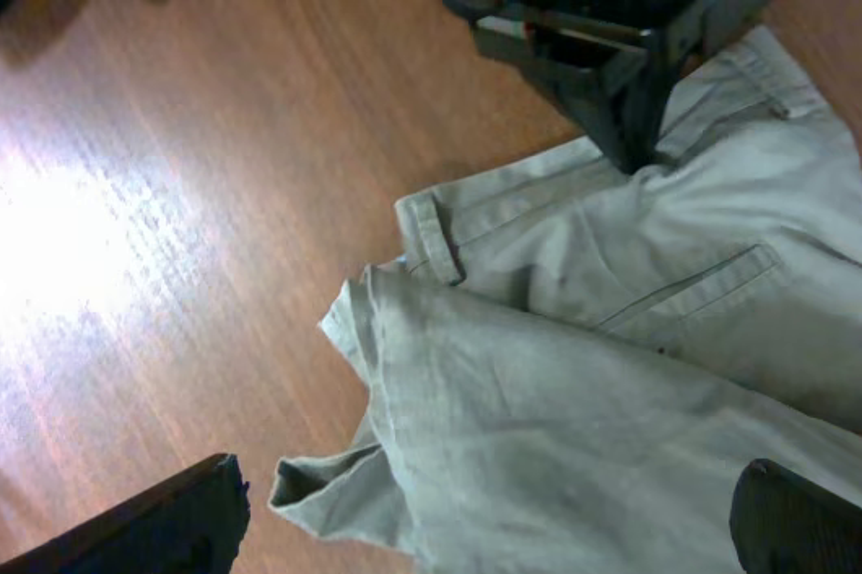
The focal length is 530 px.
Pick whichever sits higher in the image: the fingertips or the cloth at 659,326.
The cloth at 659,326.
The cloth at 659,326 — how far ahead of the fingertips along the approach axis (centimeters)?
15.1 cm.
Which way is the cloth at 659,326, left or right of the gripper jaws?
Right.
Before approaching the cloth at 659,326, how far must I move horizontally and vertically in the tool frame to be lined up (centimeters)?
8.0 cm to the right, then 4.9 cm down.
